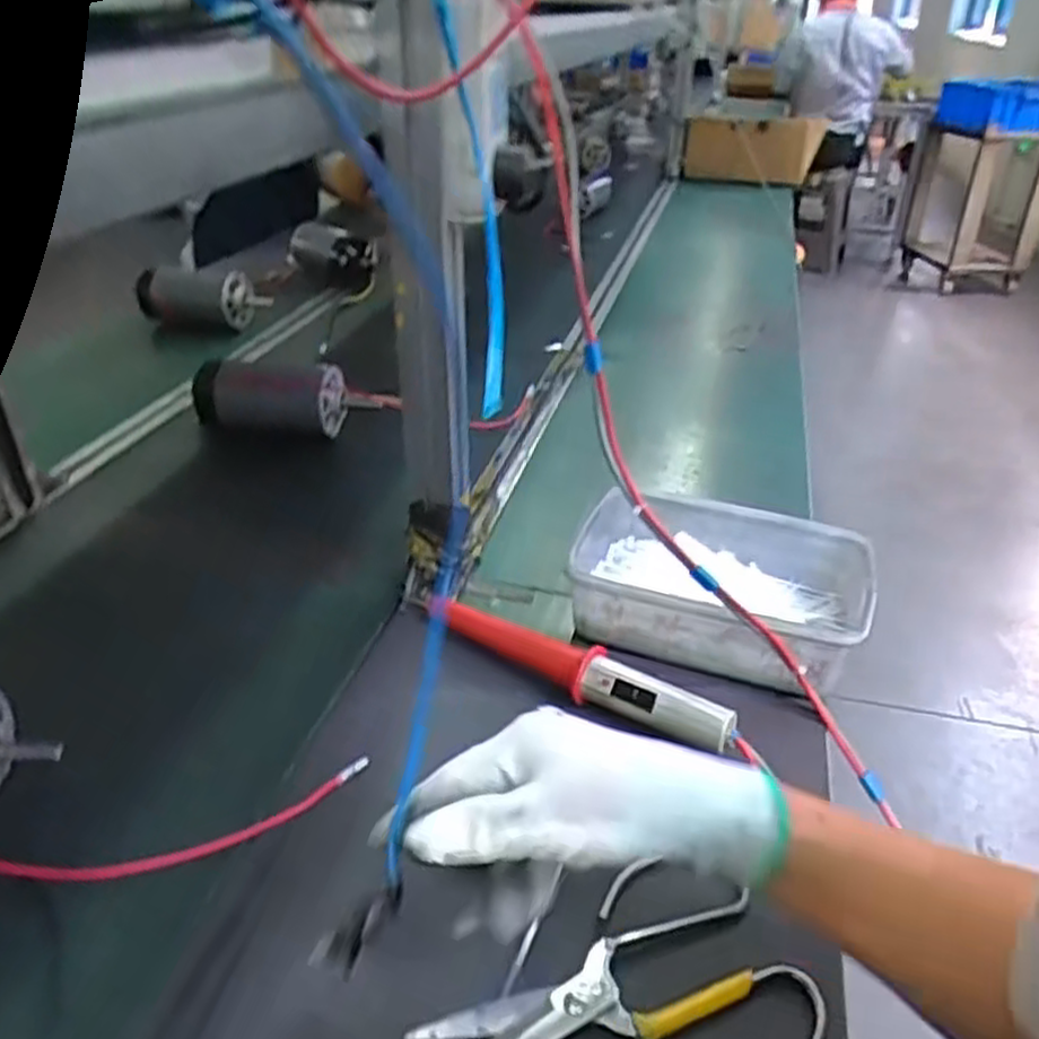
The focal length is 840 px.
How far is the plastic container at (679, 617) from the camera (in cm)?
66.0
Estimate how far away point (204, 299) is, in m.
1.240
